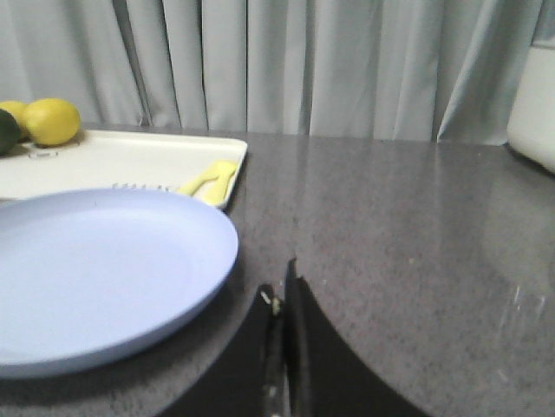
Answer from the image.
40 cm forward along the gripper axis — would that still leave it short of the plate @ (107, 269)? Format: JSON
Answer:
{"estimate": false}
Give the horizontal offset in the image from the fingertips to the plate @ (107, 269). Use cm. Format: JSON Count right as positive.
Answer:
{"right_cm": -13.8}
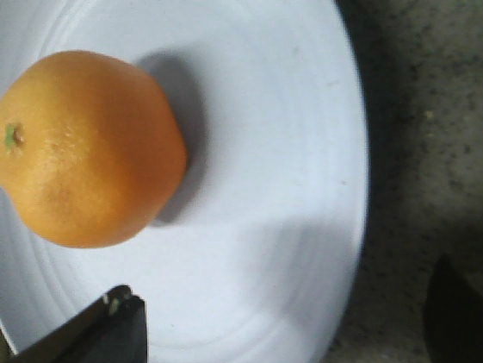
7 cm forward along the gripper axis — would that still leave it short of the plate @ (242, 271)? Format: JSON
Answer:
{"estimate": false}
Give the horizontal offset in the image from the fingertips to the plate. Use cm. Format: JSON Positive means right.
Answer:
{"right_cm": -1.6}
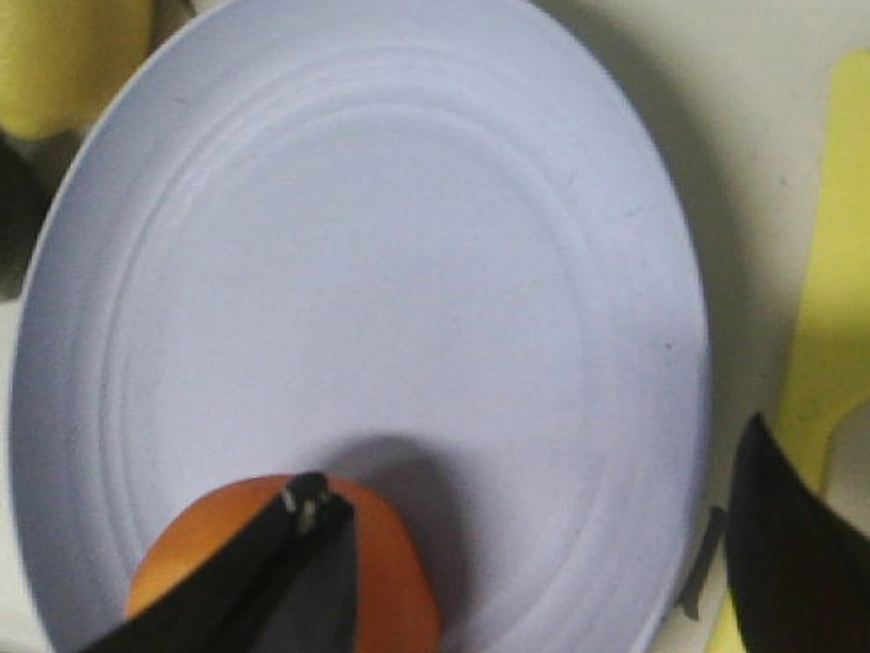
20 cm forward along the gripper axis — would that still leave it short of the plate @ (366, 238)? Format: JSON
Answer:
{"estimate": false}
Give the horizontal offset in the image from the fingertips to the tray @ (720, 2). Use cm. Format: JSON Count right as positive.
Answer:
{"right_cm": 4.4}
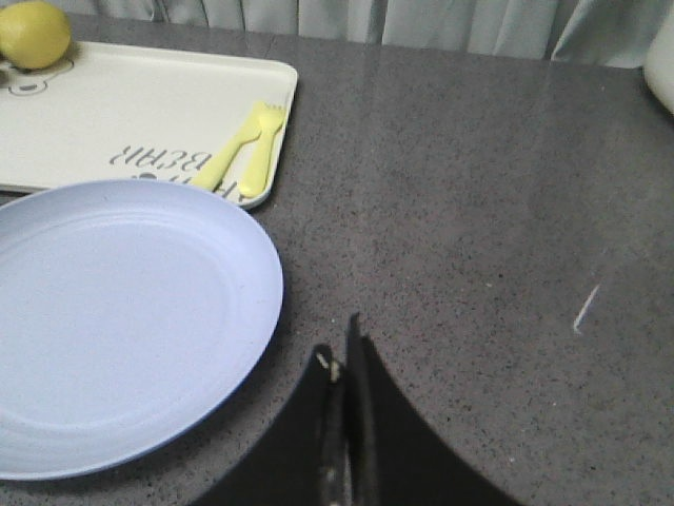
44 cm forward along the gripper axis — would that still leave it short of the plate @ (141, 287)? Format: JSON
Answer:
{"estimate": false}
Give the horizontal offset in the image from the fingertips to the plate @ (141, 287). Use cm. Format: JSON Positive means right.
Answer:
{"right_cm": -13.7}
